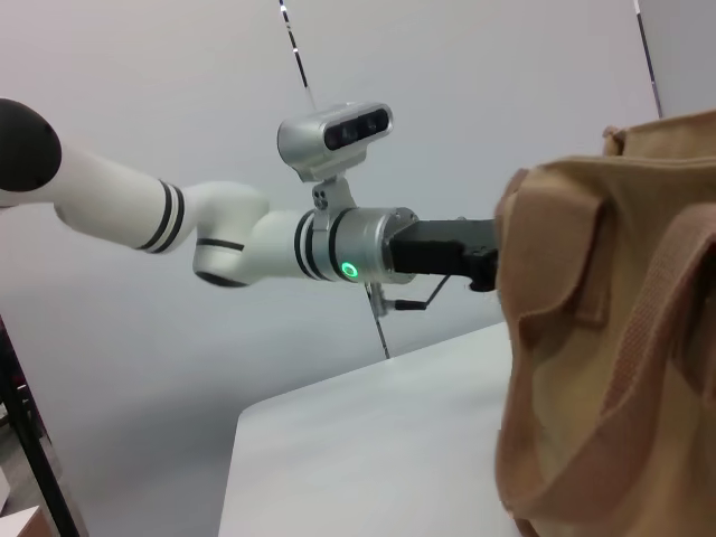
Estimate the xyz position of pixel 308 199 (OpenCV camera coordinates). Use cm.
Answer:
(-6.8, -8.4, 80.1)

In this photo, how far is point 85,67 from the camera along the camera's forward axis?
76.0 centimetres

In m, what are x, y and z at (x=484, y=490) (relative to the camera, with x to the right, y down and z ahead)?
(0.081, 0.150, 0.465)

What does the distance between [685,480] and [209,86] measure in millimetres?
665

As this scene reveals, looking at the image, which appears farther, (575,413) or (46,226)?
(46,226)

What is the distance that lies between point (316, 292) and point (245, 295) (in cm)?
8.2

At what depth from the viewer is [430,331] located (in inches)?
32.95

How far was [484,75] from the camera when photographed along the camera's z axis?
0.80 m

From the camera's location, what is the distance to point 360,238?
530mm

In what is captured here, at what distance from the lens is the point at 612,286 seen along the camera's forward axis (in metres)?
0.31

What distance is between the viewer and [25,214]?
0.75 metres

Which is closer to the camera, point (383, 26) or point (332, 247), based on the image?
point (332, 247)

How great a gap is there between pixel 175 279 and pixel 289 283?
13.0 cm

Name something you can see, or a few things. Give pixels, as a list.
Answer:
- bag (604, 370)

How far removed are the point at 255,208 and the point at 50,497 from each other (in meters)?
1.14

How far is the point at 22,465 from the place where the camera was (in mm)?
2234

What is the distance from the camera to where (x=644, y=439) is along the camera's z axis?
0.25m

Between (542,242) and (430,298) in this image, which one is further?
(430,298)
